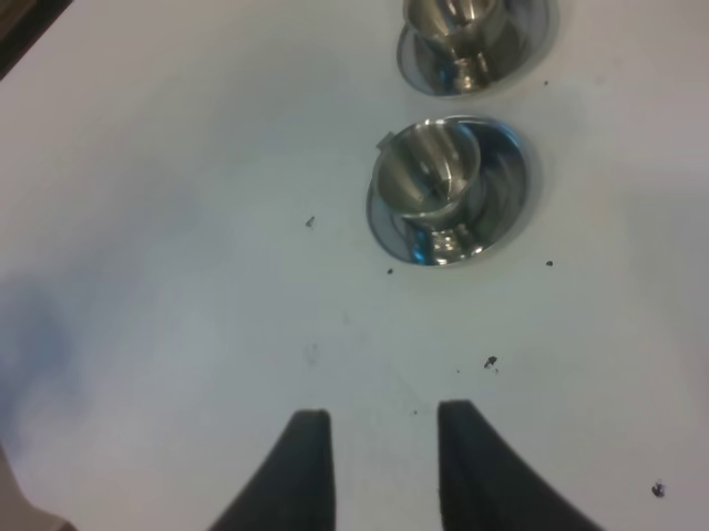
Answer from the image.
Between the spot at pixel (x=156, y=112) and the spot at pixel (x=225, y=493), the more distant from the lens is the spot at pixel (x=156, y=112).
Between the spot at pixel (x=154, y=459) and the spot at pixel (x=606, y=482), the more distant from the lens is the spot at pixel (x=154, y=459).
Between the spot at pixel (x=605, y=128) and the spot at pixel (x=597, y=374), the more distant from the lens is the spot at pixel (x=605, y=128).
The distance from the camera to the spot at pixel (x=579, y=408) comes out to 33 cm.
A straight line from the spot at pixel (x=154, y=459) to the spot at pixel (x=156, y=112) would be 31 cm long.
